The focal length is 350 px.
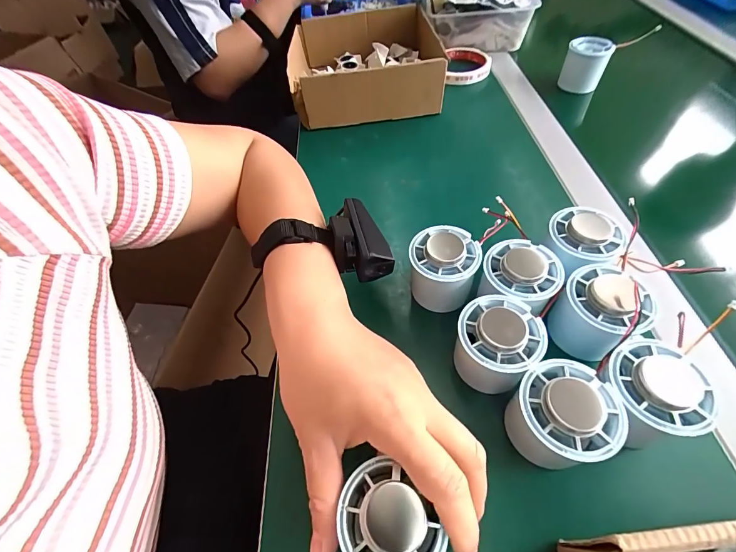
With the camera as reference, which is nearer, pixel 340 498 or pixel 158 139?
pixel 340 498

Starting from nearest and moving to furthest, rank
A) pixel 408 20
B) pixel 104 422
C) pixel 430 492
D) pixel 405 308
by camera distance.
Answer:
pixel 430 492
pixel 104 422
pixel 405 308
pixel 408 20

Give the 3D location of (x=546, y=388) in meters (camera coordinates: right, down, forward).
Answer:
(0.105, 0.067, 0.205)

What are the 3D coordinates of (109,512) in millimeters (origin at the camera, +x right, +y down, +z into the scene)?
(-139, 127, 189)

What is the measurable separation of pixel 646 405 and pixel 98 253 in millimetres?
334

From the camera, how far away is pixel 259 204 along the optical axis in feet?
1.046

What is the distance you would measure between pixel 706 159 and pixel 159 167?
1.216 meters

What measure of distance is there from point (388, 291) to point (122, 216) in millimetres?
209

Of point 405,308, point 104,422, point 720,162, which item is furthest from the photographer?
point 720,162

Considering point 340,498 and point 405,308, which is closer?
point 340,498

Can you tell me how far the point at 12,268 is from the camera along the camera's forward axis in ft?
0.547

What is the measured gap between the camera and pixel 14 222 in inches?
6.55

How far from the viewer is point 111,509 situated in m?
0.190

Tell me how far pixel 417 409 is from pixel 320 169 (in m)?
0.344

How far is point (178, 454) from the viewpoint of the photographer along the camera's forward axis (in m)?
0.467

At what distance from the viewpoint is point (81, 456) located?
173 millimetres

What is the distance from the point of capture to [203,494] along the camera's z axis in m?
0.462

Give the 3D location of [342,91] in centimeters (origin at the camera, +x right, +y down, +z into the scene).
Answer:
(-3.1, -22.3, 41.7)

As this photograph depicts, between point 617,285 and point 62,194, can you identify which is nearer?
point 62,194

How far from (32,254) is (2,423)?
0.079 meters

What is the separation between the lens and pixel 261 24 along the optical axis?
585mm

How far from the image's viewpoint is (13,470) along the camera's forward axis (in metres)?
0.138
